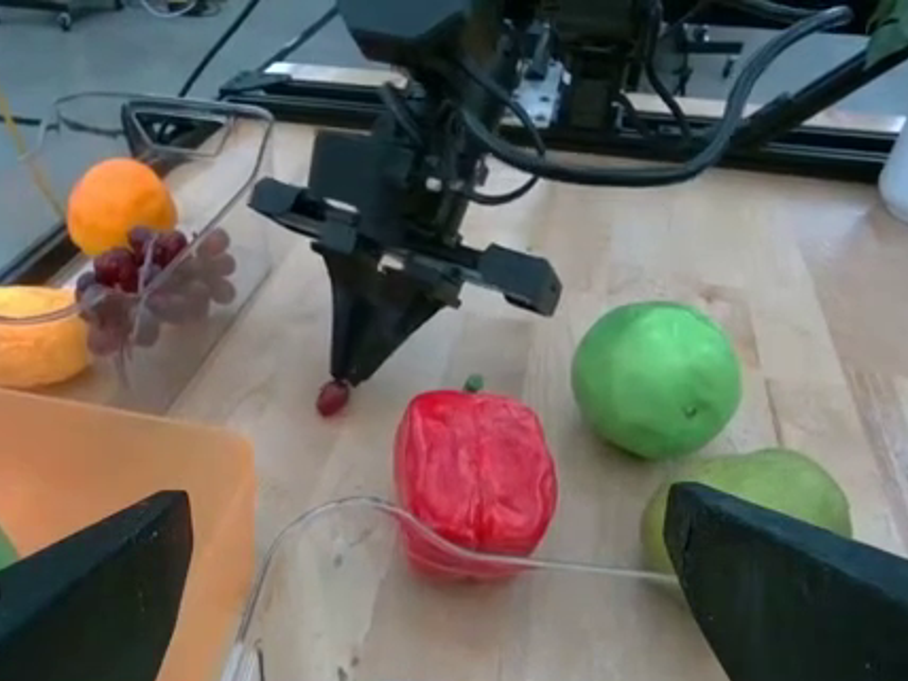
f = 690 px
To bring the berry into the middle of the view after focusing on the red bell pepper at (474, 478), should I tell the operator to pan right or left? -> left
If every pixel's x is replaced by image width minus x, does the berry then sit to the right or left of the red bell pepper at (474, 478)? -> right
